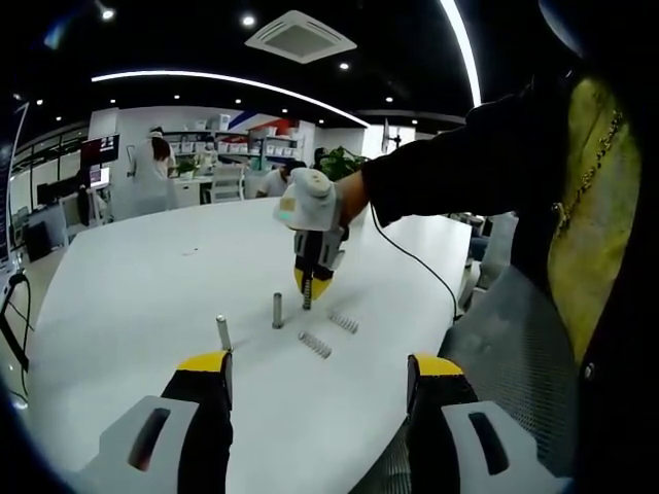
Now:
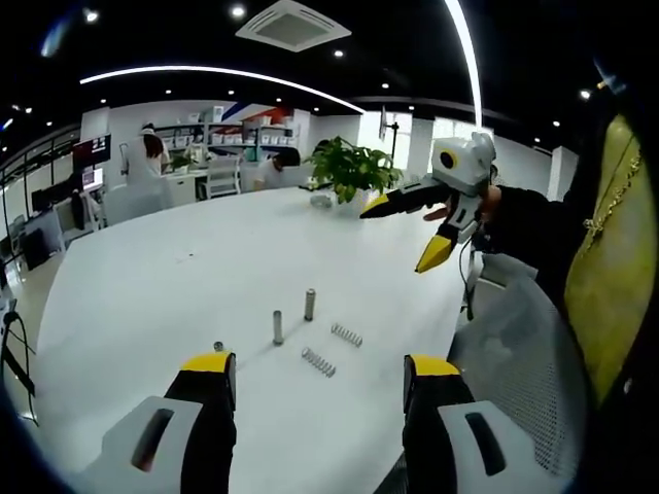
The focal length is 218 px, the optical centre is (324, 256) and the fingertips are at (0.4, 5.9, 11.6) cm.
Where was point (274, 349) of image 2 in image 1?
[273, 331]
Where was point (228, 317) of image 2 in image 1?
[229, 303]
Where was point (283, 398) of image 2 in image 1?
[280, 376]
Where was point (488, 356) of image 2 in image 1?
[478, 343]
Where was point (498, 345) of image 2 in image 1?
[488, 333]
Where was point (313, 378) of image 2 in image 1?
[310, 360]
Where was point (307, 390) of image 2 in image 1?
[303, 369]
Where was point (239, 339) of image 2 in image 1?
[239, 321]
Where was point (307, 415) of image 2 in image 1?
[302, 392]
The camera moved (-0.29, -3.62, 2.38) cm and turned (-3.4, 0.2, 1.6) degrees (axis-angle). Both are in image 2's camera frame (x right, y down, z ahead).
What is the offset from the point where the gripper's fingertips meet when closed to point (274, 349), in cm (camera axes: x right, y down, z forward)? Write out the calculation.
In image 1: (273, 331)
Lens distortion: too large to triangulate
Depth ≈ 28.2 cm
Right of the camera ≈ -7.1 cm
Down from the camera ≈ 13.1 cm
Offset = (right, down, depth) − fingertips = (-7.1, 13.1, 28.2) − (0.4, 5.9, 11.6) = (-7.5, 7.2, 16.6) cm
Between the fingers? no
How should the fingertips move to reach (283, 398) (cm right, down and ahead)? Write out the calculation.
In image 1: (280, 376)
Lens distortion: too large to triangulate
Depth ≈ 21.4 cm
Right of the camera ≈ -4.8 cm
Down from the camera ≈ 16.7 cm
Offset = (right, down, depth) − fingertips = (-4.8, 16.7, 21.4) − (0.4, 5.9, 11.6) = (-5.2, 10.8, 9.8) cm
Between the fingers? no
